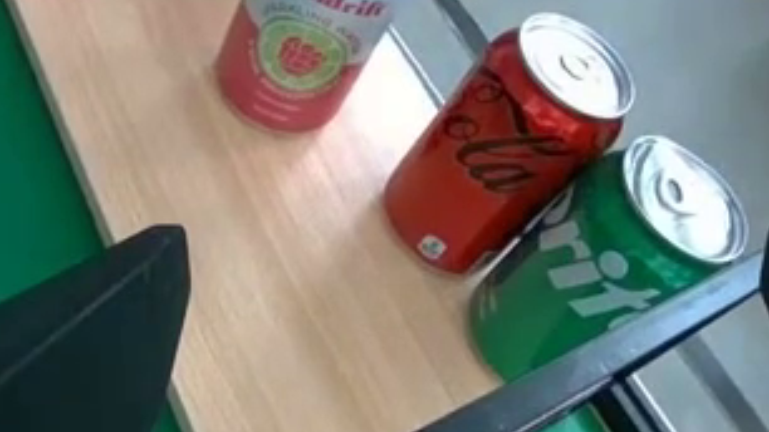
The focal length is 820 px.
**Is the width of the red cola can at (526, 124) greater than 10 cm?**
nope

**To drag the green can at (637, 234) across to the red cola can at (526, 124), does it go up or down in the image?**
up

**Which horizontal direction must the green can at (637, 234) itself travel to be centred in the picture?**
left

